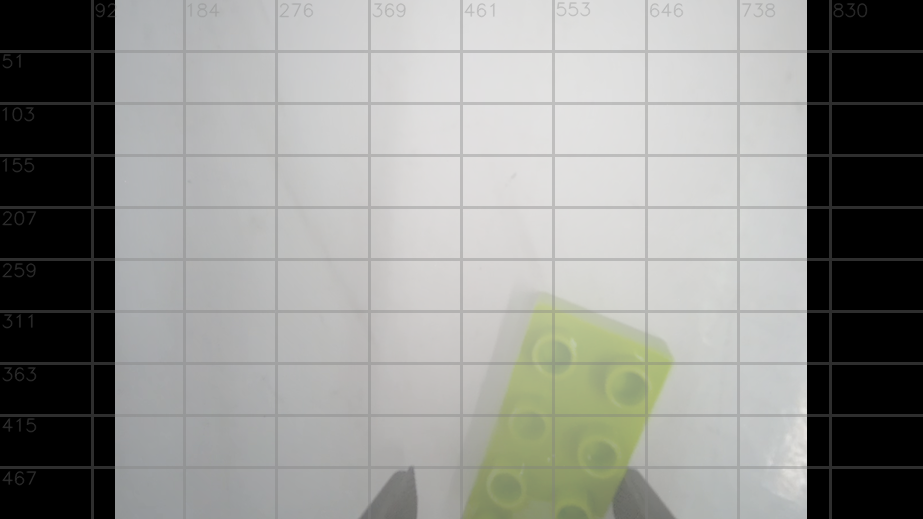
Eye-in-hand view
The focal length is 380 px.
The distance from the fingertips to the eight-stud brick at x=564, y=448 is 0.8 inches.
